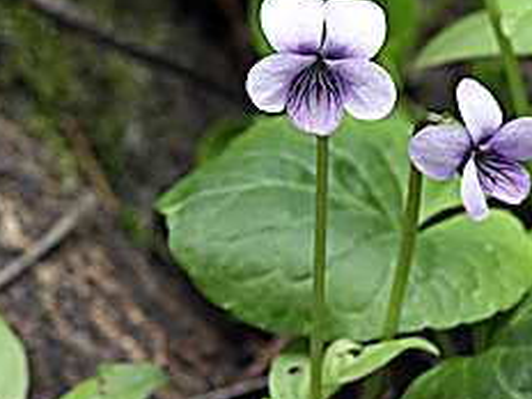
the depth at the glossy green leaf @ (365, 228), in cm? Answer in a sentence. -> Relative to the camera, the glossy green leaf @ (365, 228) sits at a depth of 25.4 centimeters.
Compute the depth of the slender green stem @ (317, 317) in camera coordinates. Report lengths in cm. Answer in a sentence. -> The camera is separated from the slender green stem @ (317, 317) by 23.0 centimeters.
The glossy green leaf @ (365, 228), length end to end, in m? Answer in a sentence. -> Taking its longest dimension, the glossy green leaf @ (365, 228) measures about 0.046 meters.
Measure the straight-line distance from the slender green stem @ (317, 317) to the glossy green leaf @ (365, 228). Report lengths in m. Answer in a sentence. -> In the real scene, the slender green stem @ (317, 317) and the glossy green leaf @ (365, 228) are separated by 0.025 meters, point to point.
